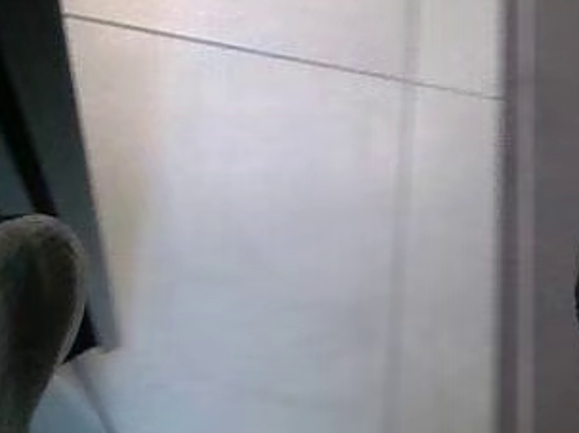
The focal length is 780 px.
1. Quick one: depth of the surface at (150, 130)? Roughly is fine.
The camera is 75 centimetres from the surface at (150, 130).
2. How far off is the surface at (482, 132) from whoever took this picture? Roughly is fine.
About 80 centimetres.
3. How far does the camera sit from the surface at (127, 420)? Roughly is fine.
The surface at (127, 420) sits about 66 centimetres away.
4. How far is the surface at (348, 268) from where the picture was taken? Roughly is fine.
73 centimetres.
